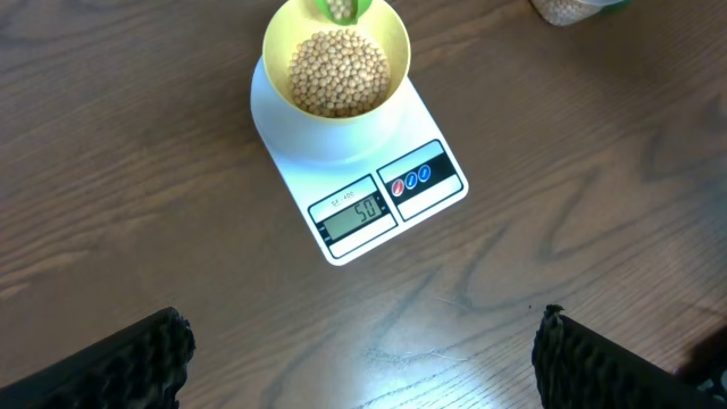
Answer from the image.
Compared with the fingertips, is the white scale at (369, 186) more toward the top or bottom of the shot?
top
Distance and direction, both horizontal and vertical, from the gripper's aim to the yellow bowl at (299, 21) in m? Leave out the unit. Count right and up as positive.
[-0.059, 0.075]
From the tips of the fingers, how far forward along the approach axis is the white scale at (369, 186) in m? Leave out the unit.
0.245
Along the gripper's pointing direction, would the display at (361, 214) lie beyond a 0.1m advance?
yes
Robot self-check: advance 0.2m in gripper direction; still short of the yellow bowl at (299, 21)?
yes
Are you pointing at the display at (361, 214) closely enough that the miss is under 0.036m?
no
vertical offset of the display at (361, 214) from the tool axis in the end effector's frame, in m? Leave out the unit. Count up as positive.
-0.086
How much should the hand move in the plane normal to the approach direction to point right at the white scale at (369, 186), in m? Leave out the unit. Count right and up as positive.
[0.003, -0.064]
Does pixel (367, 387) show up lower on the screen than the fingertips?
yes
